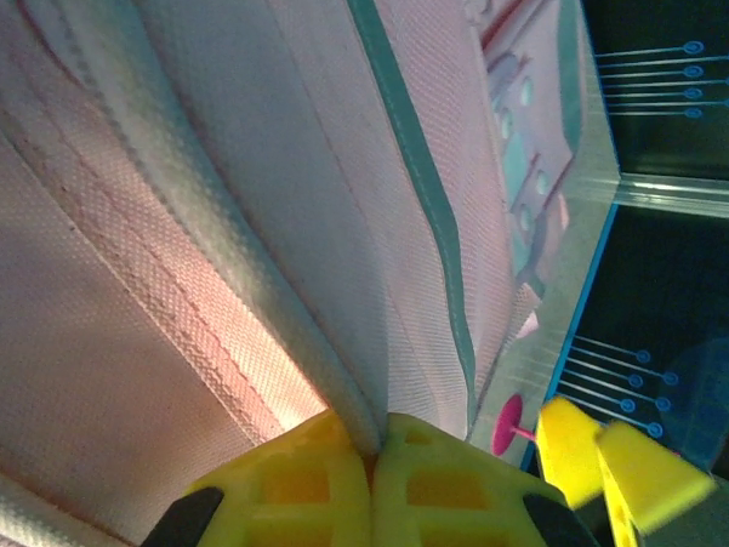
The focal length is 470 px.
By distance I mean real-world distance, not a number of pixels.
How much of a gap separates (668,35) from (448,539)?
59.8 cm

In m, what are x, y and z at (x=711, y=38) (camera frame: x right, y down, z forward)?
(0.352, -0.239, 0.470)

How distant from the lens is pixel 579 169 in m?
0.552

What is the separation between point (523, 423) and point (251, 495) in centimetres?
61.4

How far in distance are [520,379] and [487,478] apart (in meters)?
0.532

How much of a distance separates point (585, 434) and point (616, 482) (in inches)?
3.47

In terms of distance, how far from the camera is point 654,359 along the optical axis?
26.26 inches

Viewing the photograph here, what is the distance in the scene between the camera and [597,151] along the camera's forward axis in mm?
595

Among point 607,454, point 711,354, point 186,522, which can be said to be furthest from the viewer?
point 711,354

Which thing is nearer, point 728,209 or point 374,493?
point 374,493

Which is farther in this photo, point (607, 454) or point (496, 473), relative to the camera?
point (607, 454)

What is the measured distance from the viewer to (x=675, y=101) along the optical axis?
22.39 inches

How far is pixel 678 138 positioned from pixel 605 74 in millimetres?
155

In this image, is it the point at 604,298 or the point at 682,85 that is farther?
the point at 604,298

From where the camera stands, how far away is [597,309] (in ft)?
2.397

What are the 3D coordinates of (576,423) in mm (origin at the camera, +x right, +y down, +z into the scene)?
(121, 86, 269)

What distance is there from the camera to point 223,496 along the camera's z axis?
6.2cm

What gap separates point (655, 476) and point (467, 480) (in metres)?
0.154

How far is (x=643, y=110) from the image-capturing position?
605mm

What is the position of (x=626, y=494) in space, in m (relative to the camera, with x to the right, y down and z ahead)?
(0.101, 0.085, 0.181)

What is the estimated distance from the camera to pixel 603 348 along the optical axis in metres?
0.707

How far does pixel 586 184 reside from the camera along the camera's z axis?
591 mm

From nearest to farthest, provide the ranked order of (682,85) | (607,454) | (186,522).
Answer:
1. (186,522)
2. (607,454)
3. (682,85)
